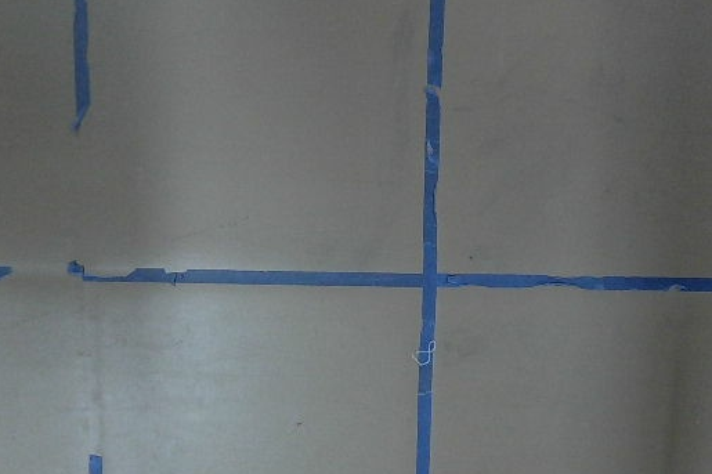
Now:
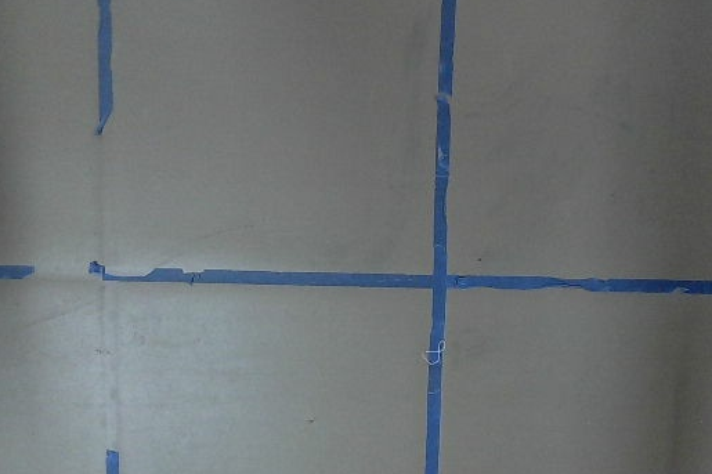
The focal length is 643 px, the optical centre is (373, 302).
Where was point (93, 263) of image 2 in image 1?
[72, 263]
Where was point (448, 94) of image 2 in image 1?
[437, 87]
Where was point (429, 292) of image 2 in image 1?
[419, 291]
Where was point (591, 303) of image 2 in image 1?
[585, 301]
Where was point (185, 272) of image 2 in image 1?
[168, 273]
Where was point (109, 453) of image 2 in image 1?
[92, 458]
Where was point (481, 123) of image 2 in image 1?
[472, 117]
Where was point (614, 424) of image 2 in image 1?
[609, 425]
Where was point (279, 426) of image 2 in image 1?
[267, 429]
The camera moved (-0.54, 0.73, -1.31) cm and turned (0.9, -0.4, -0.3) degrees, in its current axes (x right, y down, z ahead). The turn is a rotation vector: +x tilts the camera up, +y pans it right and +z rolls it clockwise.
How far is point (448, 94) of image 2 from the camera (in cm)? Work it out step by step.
In image 1: (437, 87)
Lens distortion: small
Without the rotation = (437, 87) rotated by (-0.9, 0.4, 0.3) degrees = (442, 98)
Parallax in x = 442 - 448 = -6 px, too small to triangulate
Depth by eye ≈ 45.9 cm
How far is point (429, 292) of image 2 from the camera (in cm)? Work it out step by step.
In image 1: (419, 291)
Lens distortion: small
Without the rotation = (419, 291) rotated by (-0.9, 0.4, 0.3) degrees = (424, 301)
Parallax in y = 301 - 292 = 9 px, too small to triangulate
Depth by eye ≈ 47.7 cm
